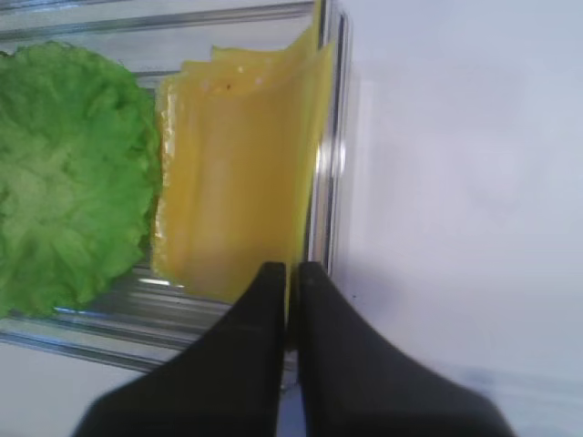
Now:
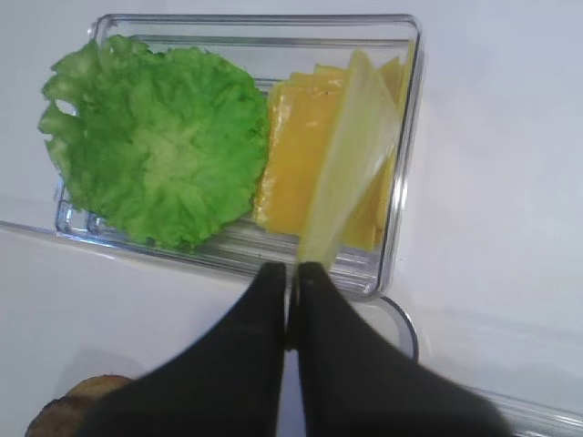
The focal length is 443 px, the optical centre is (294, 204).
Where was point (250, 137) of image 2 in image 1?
[134, 158]
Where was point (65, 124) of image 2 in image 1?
out of view
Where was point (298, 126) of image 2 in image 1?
[195, 136]
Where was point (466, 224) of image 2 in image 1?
[435, 244]
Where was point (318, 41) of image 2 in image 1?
[223, 14]
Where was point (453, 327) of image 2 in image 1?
hidden
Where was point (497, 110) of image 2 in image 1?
[464, 85]
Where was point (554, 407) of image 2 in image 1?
out of view
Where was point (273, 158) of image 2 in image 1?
[168, 183]
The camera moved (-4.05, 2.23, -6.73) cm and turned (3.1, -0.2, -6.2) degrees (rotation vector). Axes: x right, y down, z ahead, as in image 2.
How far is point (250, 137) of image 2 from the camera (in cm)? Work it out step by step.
Match in image 1: (134, 158)
Lens distortion: small
With the camera's turn undone = (134, 158) rotated by (-3.1, 0.2, 6.2) degrees = (141, 165)
Shift in x = 141 - 250 = -109 px
Pixels from centre = 141 - 294 = -153 px
Depth = (focal length * move right - pixels from centre * move ahead) / shift = (443 * (-4.05) - (-153) * (-6.73)) / (-109) = (-1794.15 - 1029.69) / (-109) = -2823.84 / (-109) = 25.9 cm
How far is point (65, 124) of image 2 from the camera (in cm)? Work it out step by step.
Match in image 1: out of view, so can't triangulate
Estimated depth ≈ 24.6 cm
